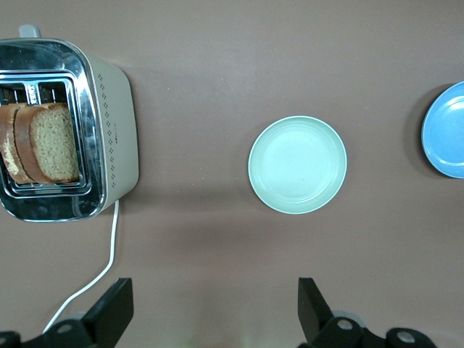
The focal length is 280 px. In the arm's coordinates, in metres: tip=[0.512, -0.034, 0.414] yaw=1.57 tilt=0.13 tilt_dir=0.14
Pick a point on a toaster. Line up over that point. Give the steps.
Toaster: at (42, 70)
Spot straight below the gripper: (225, 162)
Gap right in the image ≈ -0.231 m
Gap up in the image ≈ 0.159 m
Image right, in the arm's axes = (cos(yaw), sin(yaw)) = (cos(1.57), sin(1.57)) = (0.001, 1.000)
Image up, in the arm's axes = (-sin(yaw), cos(yaw)) = (-1.000, 0.001)
Move = gap right * image right + gap up * image up = -0.231 * (0.001, 1.000) + 0.159 * (-1.000, 0.001) = (-0.159, -0.231) m
Goal = tip + move = (0.512, -0.034) + (-0.159, -0.231) = (0.353, -0.265) m
Length of the move = sqrt((-0.159)^2 + (-0.231)^2) = 0.280 m
Already lined up (within 0.02 m)? 0.280 >= 0.02, so no
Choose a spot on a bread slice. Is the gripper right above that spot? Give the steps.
Bread slice: at (44, 134)
Spot straight below the gripper: (225, 162)
Gap right in the image ≈ -0.227 m
Gap up in the image ≈ 0.078 m
Image right, in the arm's axes = (cos(yaw), sin(yaw)) = (cos(1.57), sin(1.57)) = (0.001, 1.000)
Image up, in the arm's axes = (-sin(yaw), cos(yaw)) = (-1.000, 0.001)
Move = gap right * image right + gap up * image up = -0.227 * (0.001, 1.000) + 0.078 * (-1.000, 0.001) = (-0.078, -0.227) m
Goal = tip + move = (0.512, -0.034) + (-0.078, -0.227) = (0.434, -0.261) m
Length of the move = sqrt((-0.078)^2 + (-0.227)^2) = 0.240 m
Lined up (within 0.02 m)? 0.240 >= 0.02, so no
